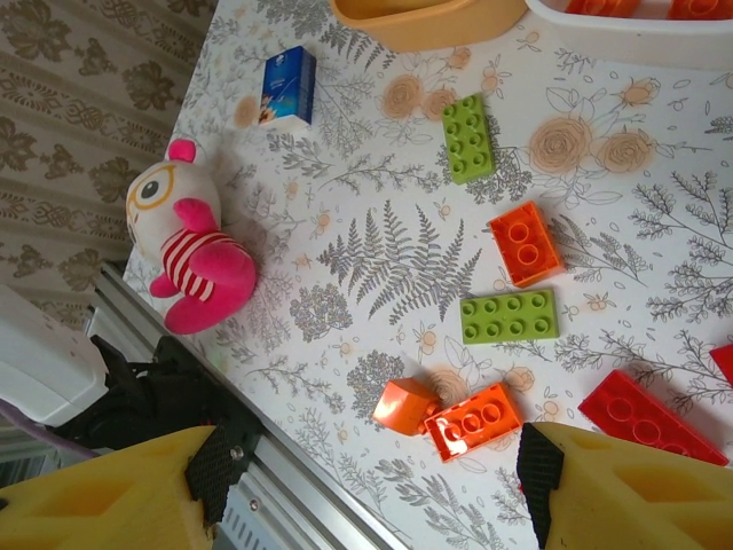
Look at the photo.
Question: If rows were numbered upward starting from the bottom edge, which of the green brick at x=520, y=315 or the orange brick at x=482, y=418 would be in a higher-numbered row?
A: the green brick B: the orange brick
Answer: A

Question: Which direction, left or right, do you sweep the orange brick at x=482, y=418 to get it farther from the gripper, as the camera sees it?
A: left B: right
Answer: B

